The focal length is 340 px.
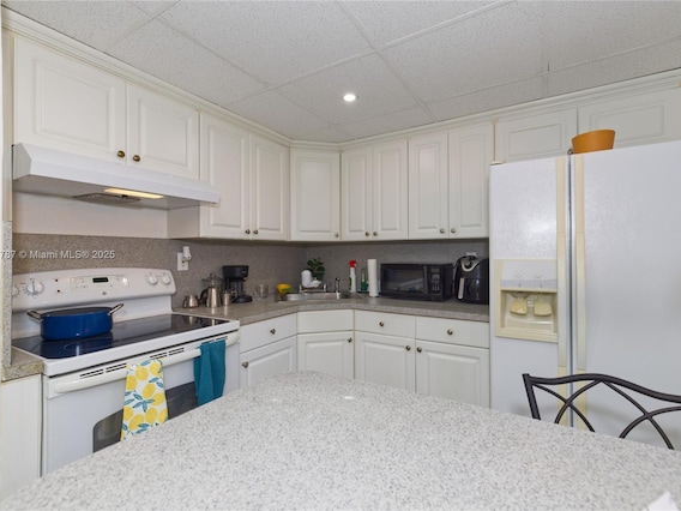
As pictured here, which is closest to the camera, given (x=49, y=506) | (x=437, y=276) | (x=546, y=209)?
(x=49, y=506)

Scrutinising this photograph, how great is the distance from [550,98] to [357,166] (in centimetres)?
135

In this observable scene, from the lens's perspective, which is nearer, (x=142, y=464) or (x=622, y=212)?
(x=142, y=464)

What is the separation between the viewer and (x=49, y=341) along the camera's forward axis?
146 centimetres

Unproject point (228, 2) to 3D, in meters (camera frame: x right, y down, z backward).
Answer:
(-0.41, -0.93, -1.28)

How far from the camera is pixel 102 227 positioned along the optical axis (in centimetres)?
190

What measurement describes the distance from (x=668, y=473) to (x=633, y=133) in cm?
190

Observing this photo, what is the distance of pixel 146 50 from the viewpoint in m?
1.57

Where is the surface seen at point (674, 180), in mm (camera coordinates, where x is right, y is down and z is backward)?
(1329, -298, -1346)

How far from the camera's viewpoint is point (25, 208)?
5.31 feet

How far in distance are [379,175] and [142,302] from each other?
1829 mm

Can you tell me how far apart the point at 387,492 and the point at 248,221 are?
80.8 inches

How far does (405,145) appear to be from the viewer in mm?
2554

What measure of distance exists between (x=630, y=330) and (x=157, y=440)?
1727 mm

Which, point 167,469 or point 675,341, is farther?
point 675,341

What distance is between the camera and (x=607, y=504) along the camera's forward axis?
1.65 feet

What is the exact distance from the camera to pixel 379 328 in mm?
2321

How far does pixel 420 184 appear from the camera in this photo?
2.49 metres

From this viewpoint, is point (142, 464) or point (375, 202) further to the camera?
point (375, 202)

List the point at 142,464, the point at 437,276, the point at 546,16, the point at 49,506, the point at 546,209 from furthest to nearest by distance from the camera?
the point at 437,276, the point at 546,209, the point at 546,16, the point at 142,464, the point at 49,506

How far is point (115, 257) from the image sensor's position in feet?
6.39

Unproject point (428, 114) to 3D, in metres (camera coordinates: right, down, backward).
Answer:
(0.58, -0.93, -2.26)

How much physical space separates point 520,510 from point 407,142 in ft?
7.88
